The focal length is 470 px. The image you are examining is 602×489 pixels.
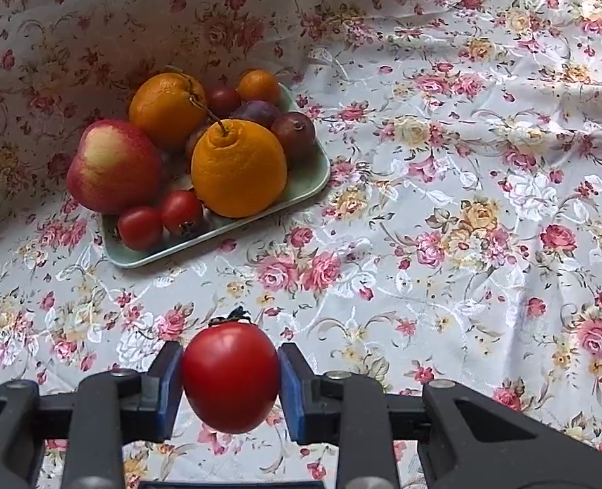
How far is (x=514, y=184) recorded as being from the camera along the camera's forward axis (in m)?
0.320

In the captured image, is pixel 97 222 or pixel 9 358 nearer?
pixel 9 358

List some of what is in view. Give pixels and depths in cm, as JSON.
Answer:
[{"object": "floral tablecloth", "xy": [444, 234], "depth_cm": 31.1}, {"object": "red tomato", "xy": [229, 377], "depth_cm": 11.8}]

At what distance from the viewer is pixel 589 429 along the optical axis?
0.228 meters

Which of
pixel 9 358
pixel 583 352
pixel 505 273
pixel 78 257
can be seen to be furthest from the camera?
pixel 78 257

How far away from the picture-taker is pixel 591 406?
9.22 inches

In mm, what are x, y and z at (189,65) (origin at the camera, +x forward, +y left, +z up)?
(391, 96, 160)

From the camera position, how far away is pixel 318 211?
33.9 cm

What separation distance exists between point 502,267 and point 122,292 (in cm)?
26.8

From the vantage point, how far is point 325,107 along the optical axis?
399mm

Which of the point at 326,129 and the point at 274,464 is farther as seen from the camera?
the point at 326,129

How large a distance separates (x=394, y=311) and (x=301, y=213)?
9.9cm

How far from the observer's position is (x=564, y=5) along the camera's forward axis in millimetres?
372

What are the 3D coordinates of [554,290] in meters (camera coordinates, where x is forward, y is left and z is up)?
(0.275, -0.166, -0.029)

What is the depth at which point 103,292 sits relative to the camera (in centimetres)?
33.7

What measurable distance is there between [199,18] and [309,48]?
0.110 metres

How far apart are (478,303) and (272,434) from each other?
148mm

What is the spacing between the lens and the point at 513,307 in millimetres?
274
